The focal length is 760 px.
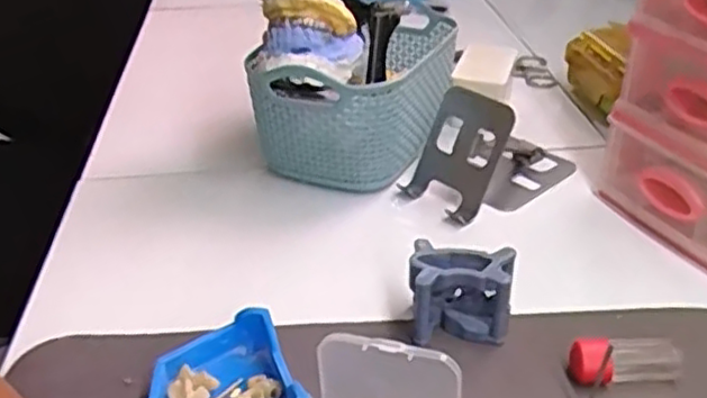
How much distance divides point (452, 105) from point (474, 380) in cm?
21.1

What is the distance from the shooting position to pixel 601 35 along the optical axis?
2.140 ft

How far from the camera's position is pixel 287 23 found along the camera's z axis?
50.1 cm

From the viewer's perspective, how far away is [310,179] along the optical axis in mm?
534

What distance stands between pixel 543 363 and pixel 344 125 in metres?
0.20

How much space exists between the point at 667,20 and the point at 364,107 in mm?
188

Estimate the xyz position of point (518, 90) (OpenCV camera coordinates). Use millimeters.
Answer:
(151, -99, 694)

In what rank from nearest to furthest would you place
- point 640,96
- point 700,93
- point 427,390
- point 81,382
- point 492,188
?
1. point 427,390
2. point 81,382
3. point 700,93
4. point 640,96
5. point 492,188

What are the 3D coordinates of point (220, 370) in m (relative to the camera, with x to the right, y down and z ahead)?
(-0.067, 0.086, 0.385)

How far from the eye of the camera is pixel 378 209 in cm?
52.6

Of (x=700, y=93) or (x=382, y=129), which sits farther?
(x=382, y=129)

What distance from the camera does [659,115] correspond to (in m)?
0.47

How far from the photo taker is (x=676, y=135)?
18.28 inches

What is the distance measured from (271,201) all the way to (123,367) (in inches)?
7.06

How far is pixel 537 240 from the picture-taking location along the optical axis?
0.51m

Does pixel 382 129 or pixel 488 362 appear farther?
pixel 382 129

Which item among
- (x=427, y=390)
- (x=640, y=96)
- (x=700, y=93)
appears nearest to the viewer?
(x=427, y=390)

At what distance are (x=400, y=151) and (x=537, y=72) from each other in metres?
0.25

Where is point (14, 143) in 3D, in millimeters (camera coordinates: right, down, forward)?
(-659, -108, 1486)

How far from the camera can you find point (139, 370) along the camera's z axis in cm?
38.4

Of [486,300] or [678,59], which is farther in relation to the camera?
[678,59]

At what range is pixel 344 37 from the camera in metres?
0.52

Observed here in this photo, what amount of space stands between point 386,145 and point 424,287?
157mm
